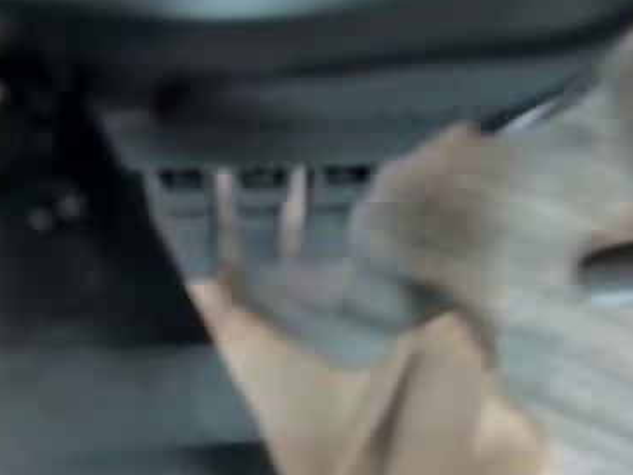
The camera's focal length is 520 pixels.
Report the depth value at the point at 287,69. Its depth is about 6.5 centimeters.
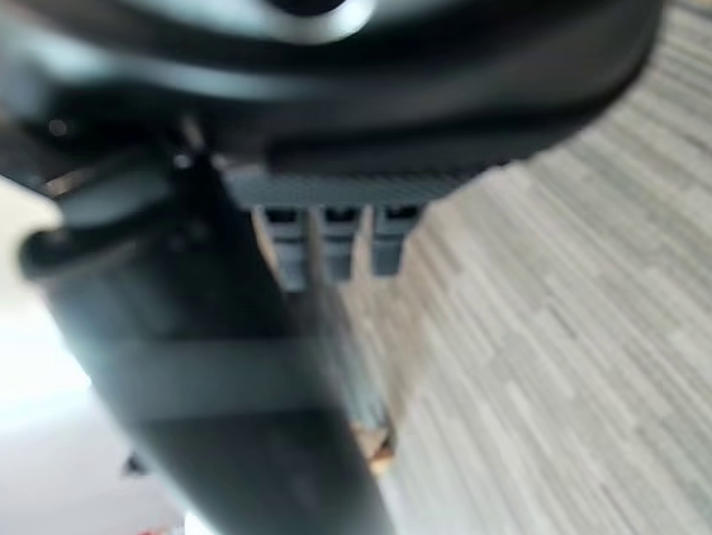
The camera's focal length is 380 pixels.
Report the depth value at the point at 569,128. Its depth is about 6.7 centimeters.
